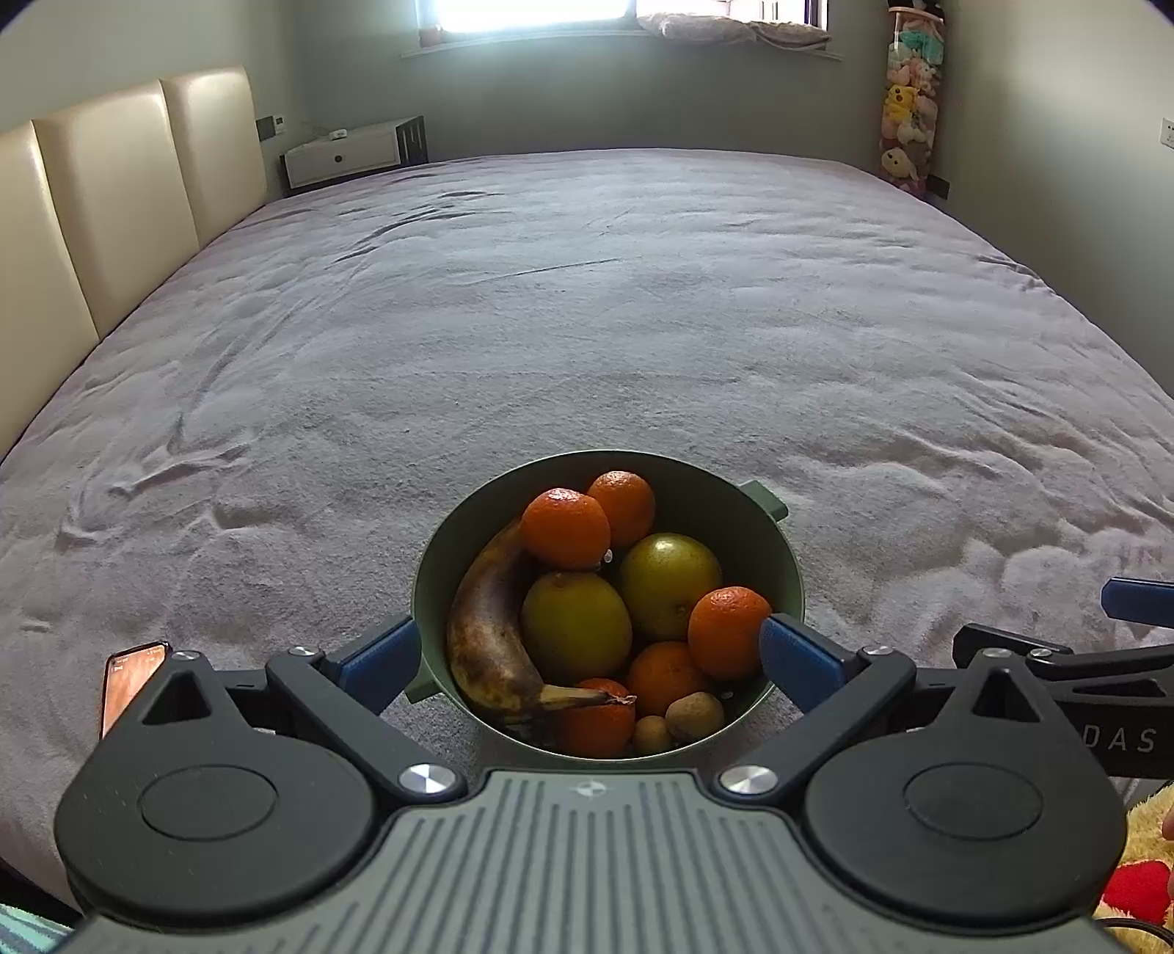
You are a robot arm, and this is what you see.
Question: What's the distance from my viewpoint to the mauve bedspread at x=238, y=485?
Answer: 16.8 inches.

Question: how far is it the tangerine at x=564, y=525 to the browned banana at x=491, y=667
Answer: 3.3 inches.

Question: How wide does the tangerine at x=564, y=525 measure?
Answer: 1.9 inches.

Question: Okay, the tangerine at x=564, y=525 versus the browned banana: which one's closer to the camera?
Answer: The browned banana.

